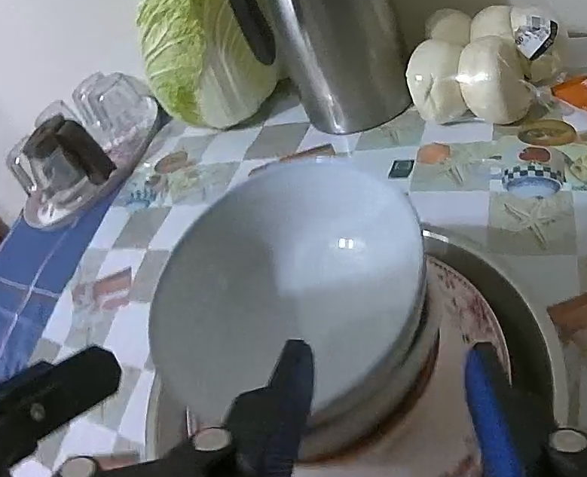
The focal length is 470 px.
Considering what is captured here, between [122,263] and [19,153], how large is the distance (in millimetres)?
335

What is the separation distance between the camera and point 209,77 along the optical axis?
0.481 metres

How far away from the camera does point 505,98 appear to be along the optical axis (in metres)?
0.348

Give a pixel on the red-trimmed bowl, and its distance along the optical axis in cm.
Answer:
(376, 468), 21.4 cm

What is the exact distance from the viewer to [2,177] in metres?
1.166

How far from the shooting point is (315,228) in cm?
20.1

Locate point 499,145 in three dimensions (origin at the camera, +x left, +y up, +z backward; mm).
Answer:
(-176, 81, -366)

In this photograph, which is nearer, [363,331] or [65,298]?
[363,331]

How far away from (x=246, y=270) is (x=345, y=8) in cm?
28.7

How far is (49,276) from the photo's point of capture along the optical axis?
532 millimetres

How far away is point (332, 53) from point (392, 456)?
0.345 m

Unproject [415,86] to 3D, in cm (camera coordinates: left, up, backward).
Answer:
(-10.6, 13.7, -38.8)

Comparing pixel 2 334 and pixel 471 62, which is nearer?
pixel 471 62

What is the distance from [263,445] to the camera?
0.080 m

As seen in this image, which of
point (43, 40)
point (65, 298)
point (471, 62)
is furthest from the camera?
point (43, 40)

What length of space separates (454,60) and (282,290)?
28.7 cm

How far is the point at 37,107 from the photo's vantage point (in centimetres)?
85.7

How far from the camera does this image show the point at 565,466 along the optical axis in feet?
0.205
